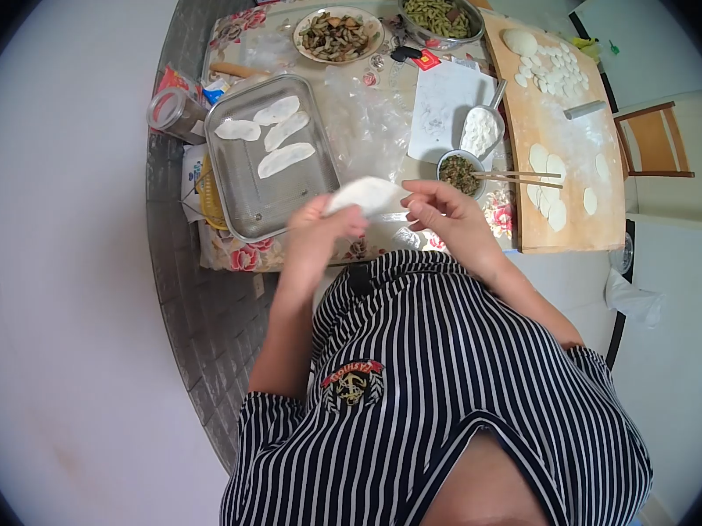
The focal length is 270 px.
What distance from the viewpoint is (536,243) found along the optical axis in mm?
559

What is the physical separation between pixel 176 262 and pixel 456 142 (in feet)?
2.204

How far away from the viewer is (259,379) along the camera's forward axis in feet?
1.037

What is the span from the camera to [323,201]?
0.333 metres

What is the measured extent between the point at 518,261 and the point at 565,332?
1.882 m

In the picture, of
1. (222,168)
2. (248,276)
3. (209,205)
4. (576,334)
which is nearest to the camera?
(576,334)

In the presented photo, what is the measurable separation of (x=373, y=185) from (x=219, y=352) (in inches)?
23.15

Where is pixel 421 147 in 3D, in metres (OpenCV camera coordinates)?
(0.159, -0.262, 0.553)

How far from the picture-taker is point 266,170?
1.543 feet

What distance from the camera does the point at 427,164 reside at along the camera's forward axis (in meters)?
0.563

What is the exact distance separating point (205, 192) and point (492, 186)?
2.137ft

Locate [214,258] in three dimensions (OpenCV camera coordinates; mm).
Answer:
(-325, -12, 584)

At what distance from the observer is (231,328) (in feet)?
2.433

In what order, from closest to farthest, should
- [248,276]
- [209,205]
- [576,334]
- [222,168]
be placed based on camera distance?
1. [576,334]
2. [222,168]
3. [209,205]
4. [248,276]

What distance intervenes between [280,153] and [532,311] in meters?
0.487

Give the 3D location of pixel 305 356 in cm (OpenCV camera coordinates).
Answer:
(-6.1, 12.4, 33.7)

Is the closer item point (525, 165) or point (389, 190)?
point (389, 190)

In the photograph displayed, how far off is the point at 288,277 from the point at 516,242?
56.2cm

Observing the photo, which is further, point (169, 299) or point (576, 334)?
point (169, 299)

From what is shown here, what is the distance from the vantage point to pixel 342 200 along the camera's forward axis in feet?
1.089

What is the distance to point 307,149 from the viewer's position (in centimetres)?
47.1

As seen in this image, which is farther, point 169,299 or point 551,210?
point 551,210

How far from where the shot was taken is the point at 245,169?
472mm
